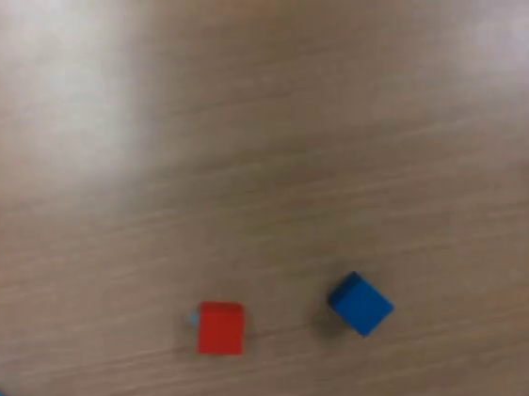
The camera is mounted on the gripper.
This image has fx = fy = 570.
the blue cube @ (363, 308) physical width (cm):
3
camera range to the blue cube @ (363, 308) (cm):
34
